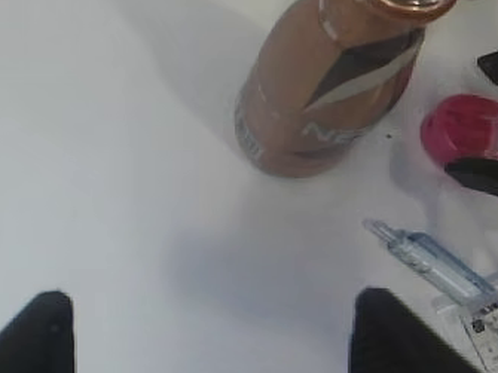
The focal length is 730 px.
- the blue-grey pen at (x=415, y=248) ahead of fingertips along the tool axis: 19.6 centimetres
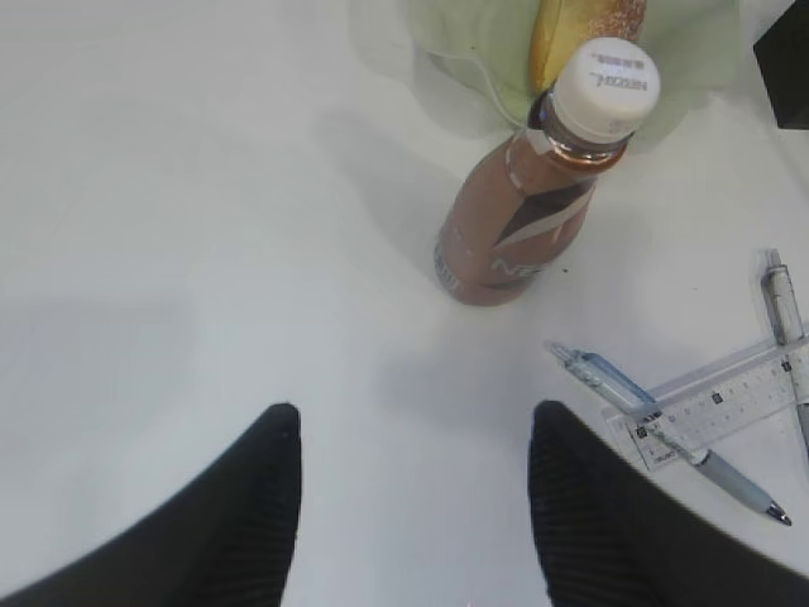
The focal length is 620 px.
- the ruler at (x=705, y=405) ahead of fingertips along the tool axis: 19.0 centimetres
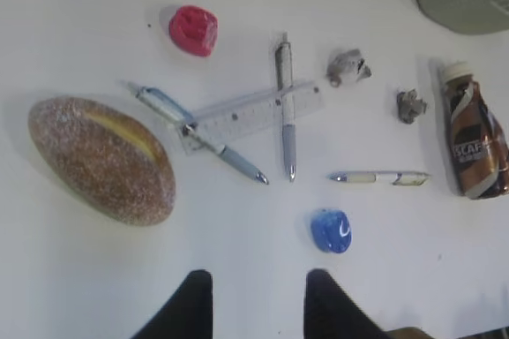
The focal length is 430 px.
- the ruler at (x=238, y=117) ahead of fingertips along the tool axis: 28.0 centimetres
